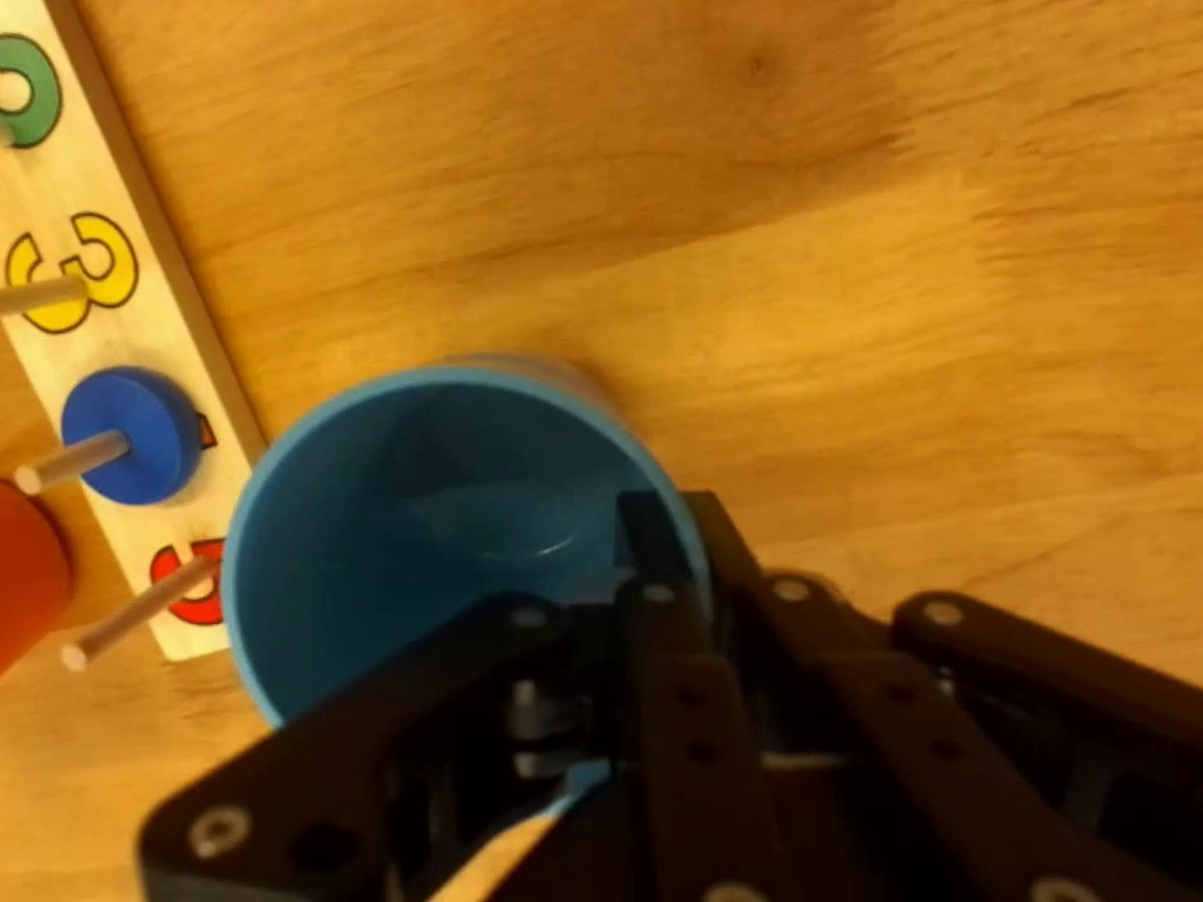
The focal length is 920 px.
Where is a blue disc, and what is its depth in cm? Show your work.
Position in the image: (153, 437)
Endpoints: (102, 369), (169, 499)
Apparent size = √((169 − 102)² + (499 − 369)²) = 146 px
Real size ≈ 3.7 cm
Distance = focal length × real size / apparent size = 920 × 3.7 / 146 = 23.3 cm
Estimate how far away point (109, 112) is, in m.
0.232
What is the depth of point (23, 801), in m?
0.324
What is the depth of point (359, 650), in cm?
18.6
